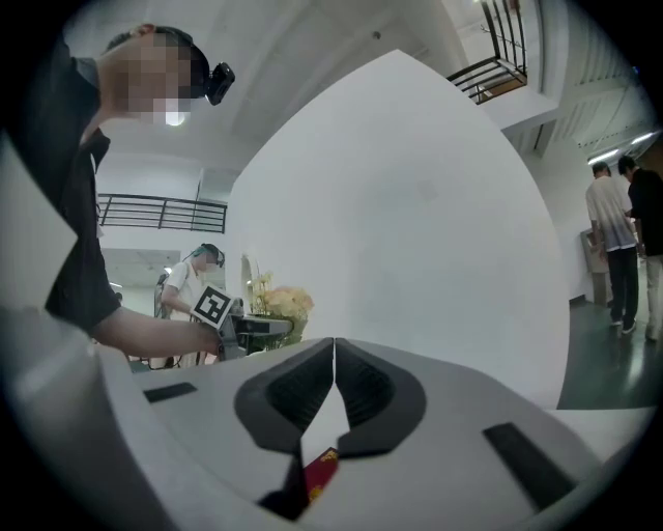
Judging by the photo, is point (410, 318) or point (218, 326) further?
point (410, 318)

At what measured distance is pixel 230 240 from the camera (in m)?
2.525

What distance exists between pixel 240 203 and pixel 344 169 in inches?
83.30

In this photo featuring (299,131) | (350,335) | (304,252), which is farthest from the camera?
(299,131)

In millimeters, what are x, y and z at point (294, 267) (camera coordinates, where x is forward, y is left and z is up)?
(799, 195, -28)

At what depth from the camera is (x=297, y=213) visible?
2.612 ft

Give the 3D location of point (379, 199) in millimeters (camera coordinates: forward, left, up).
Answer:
(451, -146, 191)

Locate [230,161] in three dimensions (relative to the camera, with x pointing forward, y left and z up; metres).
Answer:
(4.552, 3.724, 3.682)

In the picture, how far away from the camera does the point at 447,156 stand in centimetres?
30.1

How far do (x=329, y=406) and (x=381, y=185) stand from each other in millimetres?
754

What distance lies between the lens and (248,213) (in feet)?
5.369

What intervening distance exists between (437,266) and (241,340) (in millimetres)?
458

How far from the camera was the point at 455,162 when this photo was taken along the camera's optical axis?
0.947 feet

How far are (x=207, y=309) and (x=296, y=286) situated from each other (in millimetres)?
558

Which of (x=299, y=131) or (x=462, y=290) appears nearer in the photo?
(x=462, y=290)

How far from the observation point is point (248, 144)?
4.245 metres

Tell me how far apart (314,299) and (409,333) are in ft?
1.362

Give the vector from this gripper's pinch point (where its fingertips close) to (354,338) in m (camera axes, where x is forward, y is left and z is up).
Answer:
(0.395, -0.085, -0.211)

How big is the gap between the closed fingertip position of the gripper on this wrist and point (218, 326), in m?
0.231

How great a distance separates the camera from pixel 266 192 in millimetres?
1192

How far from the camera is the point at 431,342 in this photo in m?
0.326

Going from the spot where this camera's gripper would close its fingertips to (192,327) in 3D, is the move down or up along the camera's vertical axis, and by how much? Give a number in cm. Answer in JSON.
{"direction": "down", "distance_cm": 6.9}

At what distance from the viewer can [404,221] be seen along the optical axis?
0.396 meters

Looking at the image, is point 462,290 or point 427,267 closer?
point 462,290

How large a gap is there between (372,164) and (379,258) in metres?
0.320

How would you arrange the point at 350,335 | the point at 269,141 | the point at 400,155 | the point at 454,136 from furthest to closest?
the point at 269,141 → the point at 350,335 → the point at 400,155 → the point at 454,136

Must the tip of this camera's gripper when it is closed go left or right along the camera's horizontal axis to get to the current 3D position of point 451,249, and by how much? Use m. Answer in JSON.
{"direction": "right", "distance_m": 0.282}
